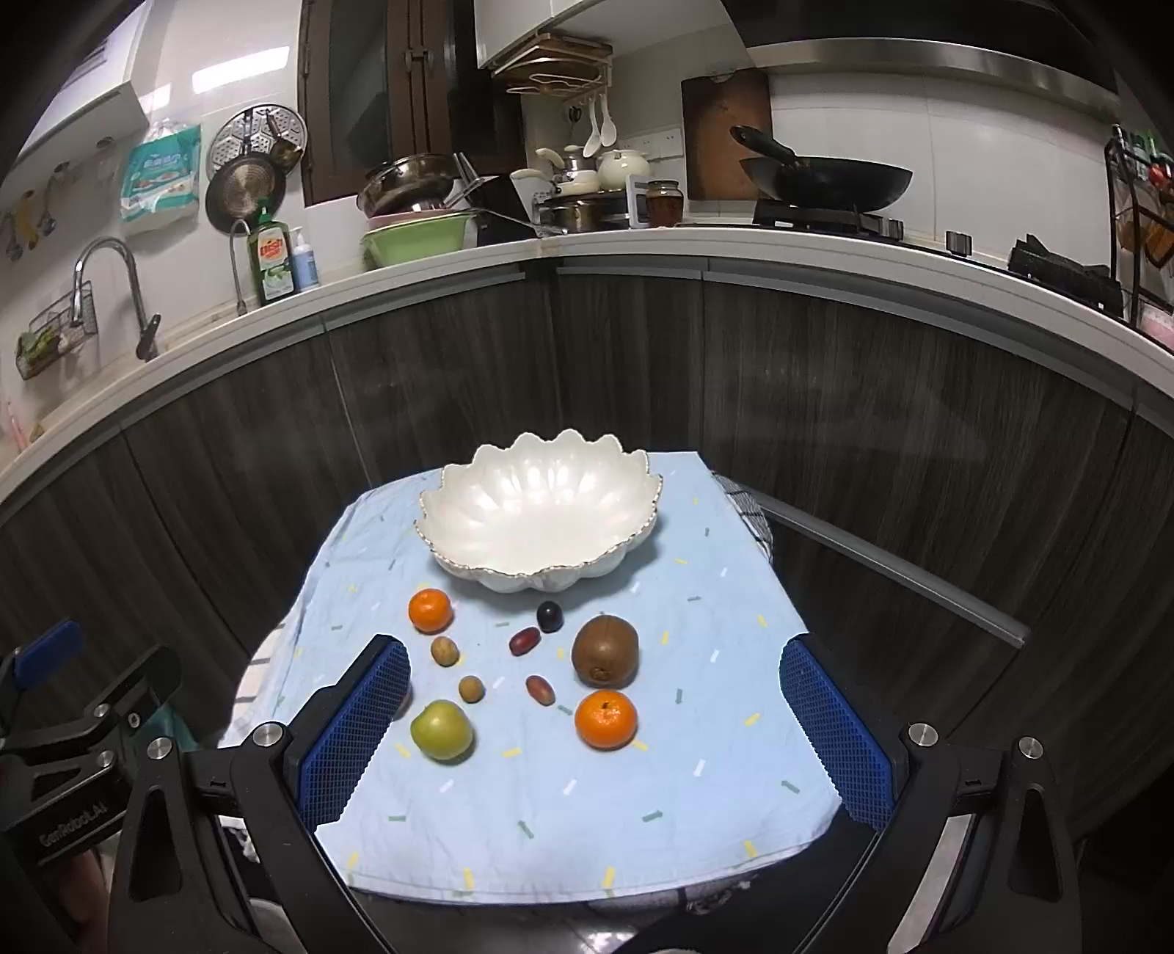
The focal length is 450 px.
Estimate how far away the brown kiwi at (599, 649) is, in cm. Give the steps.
Actual size ~ 5.4 cm
Endpoints: (573, 645), (638, 656)
Apparent size = sqrt((638 - 573)**2 + (656 - 645)**2) = 66 px
Depth = focal length * actual size / apparent size = 450 * 5.4 / 66 = 36.8 cm
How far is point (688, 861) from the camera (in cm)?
23.0
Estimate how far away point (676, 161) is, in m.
0.984
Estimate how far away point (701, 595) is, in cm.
44.5
